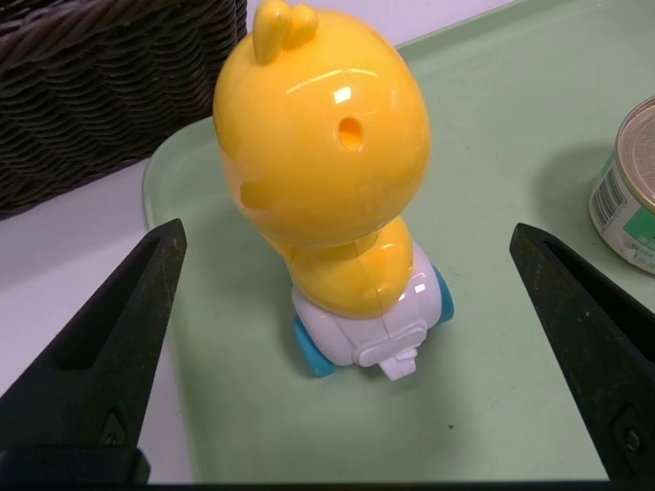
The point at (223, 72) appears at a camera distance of 9.5 centimeters.
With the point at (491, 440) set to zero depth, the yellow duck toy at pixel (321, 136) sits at -6.8 centimeters.
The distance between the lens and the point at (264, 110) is 8.6 centimeters.
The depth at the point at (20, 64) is 15.1 centimeters.
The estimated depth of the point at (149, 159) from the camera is 25.0 centimeters.
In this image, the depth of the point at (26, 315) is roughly 20.9 centimeters.
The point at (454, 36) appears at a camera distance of 24.9 centimeters.
